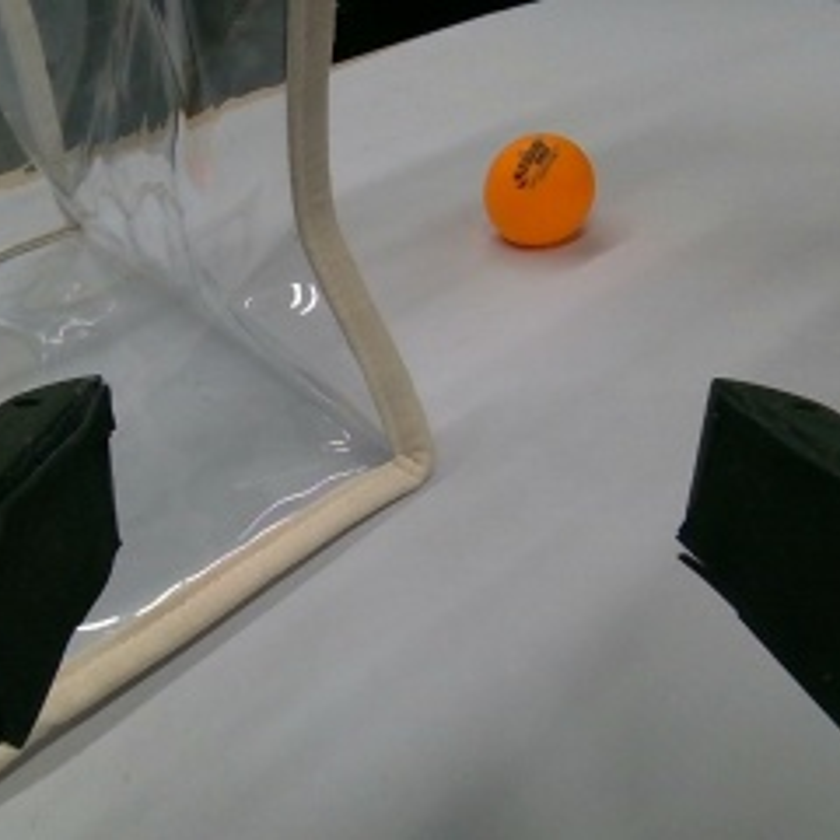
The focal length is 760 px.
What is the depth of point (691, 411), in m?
0.207
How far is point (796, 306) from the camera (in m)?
0.241
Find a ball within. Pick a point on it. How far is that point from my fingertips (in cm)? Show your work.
Where the fingertips would meet: pixel (415, 470), depth ≈ 11.4 cm
Ball within: pixel (544, 176), depth ≈ 26.6 cm
Forward = object depth - fingertip depth = 26.6 - 11.4 = 15.2 cm
Right of the fingertips ≈ 5.8 cm
Down from the fingertips ≈ -9.3 cm
Total distance = √(forward² + right² + down²) = √(15.2² + 5.8² + (-9.3)²) = 18.7 cm
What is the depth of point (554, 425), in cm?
20.9
